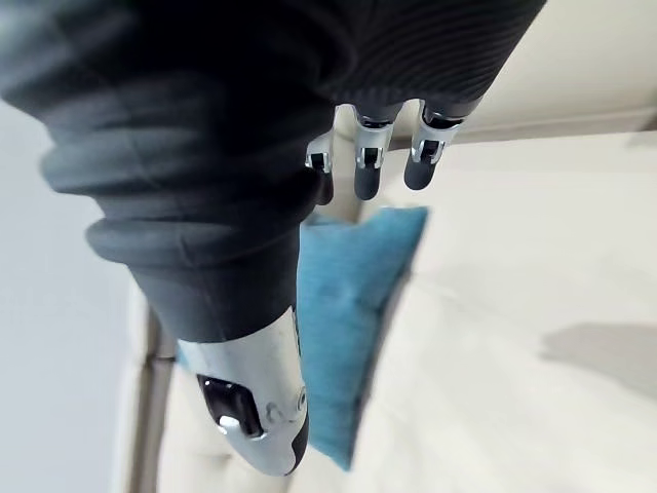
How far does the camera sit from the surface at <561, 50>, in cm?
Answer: Looks like 19.0 centimetres.
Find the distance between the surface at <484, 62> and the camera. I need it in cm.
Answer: Estimated at 7.7 centimetres.
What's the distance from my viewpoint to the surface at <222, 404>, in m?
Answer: Its depth is about 0.085 metres.
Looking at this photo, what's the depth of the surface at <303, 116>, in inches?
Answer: I'd say 2.4 inches.
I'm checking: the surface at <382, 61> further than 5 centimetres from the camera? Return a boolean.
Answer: True
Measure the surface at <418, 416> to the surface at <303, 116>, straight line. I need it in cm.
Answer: About 34.4 centimetres apart.
